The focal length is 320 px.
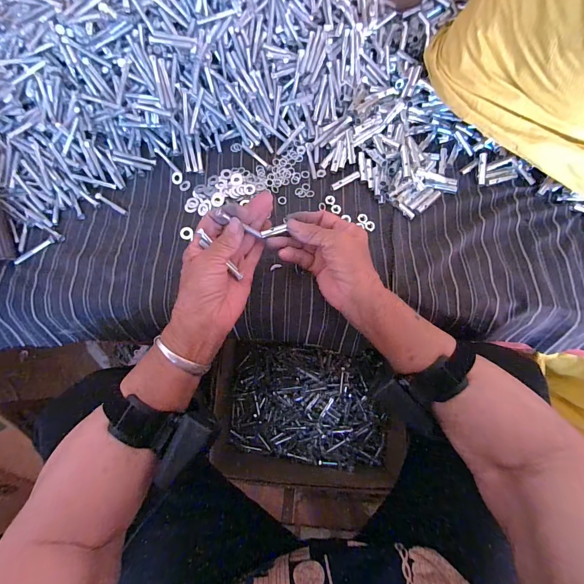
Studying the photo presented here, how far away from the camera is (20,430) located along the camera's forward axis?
64.3 centimetres

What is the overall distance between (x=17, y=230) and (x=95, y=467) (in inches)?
13.51

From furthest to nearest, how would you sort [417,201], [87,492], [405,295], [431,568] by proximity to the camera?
[417,201]
[405,295]
[431,568]
[87,492]

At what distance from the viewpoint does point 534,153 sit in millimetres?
422

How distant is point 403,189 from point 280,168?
0.574ft

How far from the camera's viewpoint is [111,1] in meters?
0.397

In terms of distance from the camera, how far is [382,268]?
0.420 m

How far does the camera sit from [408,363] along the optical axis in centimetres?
32.2

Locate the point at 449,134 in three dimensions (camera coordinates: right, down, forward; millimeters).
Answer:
(230, -231, 468)

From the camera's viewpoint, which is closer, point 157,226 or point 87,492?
point 87,492

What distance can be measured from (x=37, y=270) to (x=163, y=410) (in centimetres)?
28.3

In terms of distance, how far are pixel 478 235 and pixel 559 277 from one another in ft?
0.369

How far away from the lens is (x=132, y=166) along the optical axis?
0.454m

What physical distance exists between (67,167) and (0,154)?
0.088m

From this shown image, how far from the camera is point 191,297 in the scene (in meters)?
0.306

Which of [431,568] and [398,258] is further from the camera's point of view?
[398,258]

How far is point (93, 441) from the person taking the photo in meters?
0.279

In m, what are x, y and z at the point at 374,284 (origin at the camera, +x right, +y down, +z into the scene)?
(0.084, -0.008, 0.328)

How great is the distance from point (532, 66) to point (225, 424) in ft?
2.671

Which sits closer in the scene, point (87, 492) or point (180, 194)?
point (87, 492)

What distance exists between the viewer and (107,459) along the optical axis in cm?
27.5

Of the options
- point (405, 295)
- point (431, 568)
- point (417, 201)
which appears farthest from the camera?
point (417, 201)

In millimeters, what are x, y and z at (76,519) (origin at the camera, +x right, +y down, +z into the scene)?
(-176, 186, 261)
